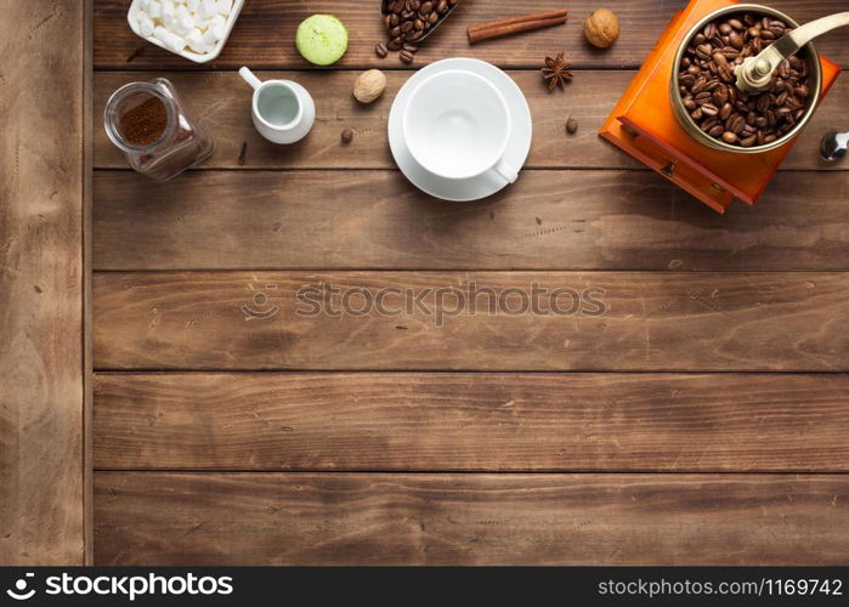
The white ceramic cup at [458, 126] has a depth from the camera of 1.014m.
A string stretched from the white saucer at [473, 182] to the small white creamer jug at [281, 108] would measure 0.197m.
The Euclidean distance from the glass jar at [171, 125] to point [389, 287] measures 0.254m.
